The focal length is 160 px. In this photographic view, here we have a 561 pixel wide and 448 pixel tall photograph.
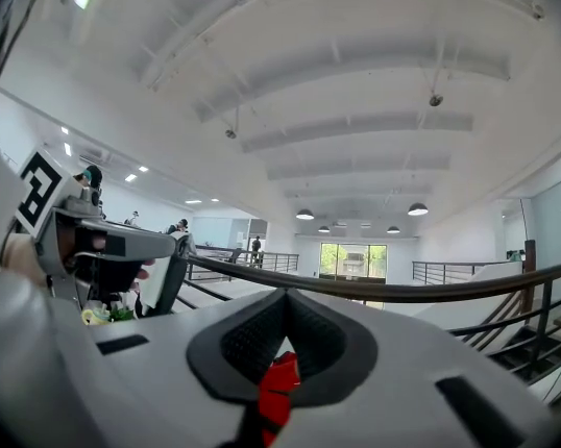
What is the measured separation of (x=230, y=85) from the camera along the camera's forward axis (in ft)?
6.715

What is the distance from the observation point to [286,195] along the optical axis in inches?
256.53

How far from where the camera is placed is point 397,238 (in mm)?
5998

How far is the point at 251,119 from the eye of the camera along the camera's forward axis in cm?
300.8

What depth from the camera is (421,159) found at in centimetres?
317.5

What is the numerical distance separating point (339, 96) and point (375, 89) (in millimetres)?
652

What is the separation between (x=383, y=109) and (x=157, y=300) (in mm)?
4051

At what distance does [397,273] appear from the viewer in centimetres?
604.3

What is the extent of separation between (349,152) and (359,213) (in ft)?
11.614

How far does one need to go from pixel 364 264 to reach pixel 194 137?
27.068ft

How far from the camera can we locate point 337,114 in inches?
102.94

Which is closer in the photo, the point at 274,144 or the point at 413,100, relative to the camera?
the point at 413,100

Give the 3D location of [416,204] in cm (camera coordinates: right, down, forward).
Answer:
(331.1, -42.3, 309.3)

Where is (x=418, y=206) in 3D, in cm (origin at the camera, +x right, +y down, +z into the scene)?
(331.2, -36.5, 302.9)

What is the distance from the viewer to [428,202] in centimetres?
439.5

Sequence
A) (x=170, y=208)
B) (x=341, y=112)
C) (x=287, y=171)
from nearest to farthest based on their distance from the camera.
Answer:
1. (x=341, y=112)
2. (x=287, y=171)
3. (x=170, y=208)

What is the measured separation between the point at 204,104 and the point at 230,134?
115.8 cm

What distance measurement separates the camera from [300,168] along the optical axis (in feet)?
15.700

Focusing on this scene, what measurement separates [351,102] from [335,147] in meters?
1.377

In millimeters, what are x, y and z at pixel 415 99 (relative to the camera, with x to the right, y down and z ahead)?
(2399, -2179, 1759)

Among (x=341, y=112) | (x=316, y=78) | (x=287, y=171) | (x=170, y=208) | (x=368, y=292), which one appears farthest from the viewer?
(x=170, y=208)

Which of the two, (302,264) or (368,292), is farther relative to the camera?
(302,264)

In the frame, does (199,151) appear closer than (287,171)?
Yes
